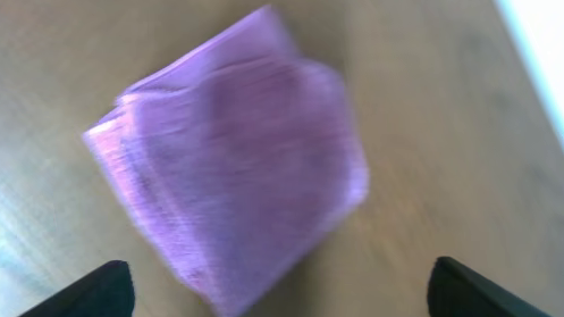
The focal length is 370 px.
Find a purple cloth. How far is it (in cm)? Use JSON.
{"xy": [224, 144], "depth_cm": 23.7}
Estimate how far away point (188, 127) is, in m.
0.23
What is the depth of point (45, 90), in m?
0.21
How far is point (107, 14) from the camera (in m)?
0.23
